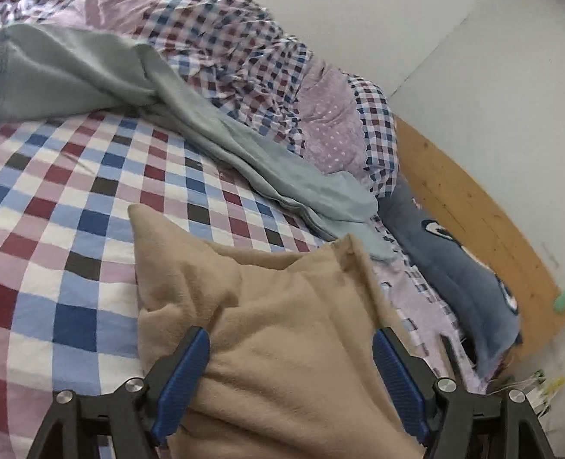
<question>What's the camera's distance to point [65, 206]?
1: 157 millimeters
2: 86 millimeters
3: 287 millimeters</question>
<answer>1</answer>
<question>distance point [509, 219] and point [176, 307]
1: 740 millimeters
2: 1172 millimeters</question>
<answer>2</answer>
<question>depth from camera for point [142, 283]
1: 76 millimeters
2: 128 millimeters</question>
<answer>2</answer>
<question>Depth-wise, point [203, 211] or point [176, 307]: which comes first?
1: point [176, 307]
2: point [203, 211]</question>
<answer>1</answer>
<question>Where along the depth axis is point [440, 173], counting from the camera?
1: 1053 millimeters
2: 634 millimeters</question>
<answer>1</answer>
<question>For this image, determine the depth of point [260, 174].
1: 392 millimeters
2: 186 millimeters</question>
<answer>1</answer>
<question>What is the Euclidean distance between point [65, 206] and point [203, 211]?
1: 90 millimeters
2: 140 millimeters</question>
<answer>2</answer>
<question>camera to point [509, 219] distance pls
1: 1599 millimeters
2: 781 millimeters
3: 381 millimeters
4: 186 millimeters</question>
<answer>2</answer>
